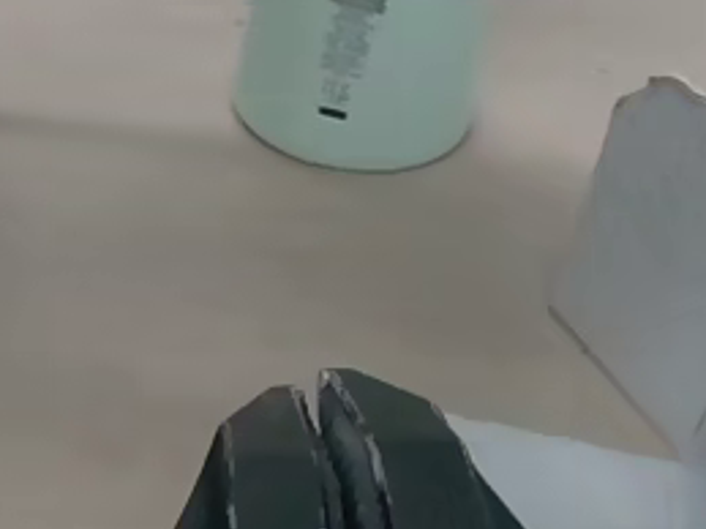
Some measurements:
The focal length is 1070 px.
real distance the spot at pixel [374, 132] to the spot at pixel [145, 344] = 117 millimeters
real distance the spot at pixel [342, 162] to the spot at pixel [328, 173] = 6 millimeters
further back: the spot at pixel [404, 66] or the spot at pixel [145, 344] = the spot at pixel [404, 66]
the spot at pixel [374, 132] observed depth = 343 millimeters
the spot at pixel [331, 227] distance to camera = 319 millimeters
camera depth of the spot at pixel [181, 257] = 296 millimeters
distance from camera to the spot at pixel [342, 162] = 344 millimeters
